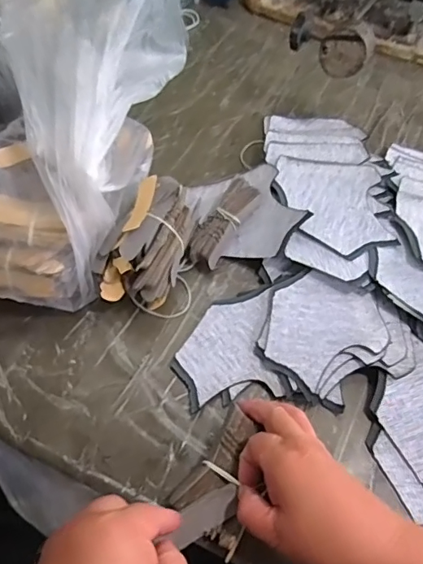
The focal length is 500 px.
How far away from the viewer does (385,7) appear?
27.95 inches

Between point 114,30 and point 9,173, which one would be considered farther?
point 9,173

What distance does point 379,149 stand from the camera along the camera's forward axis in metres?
0.590

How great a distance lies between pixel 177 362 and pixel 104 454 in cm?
9.8

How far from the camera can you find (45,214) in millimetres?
431

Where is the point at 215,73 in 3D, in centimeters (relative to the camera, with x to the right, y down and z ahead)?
(0.6, -26.8, 64.9)

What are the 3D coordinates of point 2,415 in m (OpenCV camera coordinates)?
(-0.173, 0.111, 0.411)

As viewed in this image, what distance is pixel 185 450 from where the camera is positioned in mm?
402

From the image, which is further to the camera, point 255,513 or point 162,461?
point 162,461

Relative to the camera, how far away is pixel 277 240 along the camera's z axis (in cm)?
48.0

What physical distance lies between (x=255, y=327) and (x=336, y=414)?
10.4 centimetres

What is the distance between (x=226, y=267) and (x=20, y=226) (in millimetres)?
195

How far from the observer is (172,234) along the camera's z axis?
1.480 ft

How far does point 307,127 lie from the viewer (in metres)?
0.594

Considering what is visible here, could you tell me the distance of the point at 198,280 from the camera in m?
0.491

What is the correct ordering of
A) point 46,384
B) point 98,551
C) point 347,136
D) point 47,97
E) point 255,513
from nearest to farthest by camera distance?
point 98,551 < point 255,513 < point 47,97 < point 46,384 < point 347,136

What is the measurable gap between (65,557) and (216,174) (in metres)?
0.413

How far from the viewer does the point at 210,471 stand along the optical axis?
37.1cm

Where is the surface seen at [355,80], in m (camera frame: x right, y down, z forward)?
(0.186, -0.259, 0.651)

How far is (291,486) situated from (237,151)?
1.278ft

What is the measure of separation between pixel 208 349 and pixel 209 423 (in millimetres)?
67

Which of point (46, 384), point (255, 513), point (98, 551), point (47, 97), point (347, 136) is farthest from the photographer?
point (347, 136)

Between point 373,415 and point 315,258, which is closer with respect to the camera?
point 373,415
